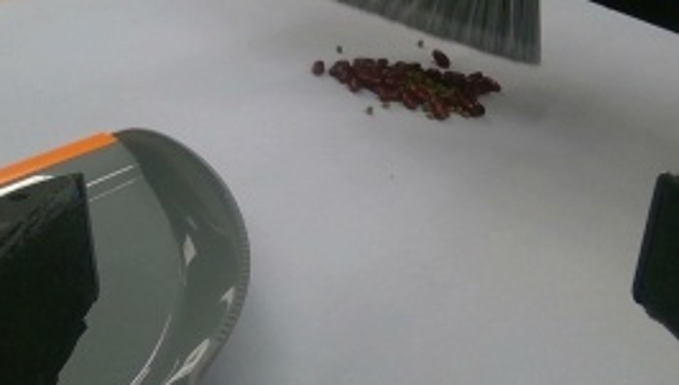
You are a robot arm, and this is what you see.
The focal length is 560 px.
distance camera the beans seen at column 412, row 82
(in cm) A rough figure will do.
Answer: Around 37 cm.
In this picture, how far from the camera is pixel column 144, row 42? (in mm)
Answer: Around 353 mm.
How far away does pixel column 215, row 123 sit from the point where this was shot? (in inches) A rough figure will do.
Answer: Around 12 in.
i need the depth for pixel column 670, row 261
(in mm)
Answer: Around 91 mm.
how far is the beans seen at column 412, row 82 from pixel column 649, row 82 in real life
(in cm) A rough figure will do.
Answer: Around 21 cm.
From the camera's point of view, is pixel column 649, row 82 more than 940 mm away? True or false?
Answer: False.
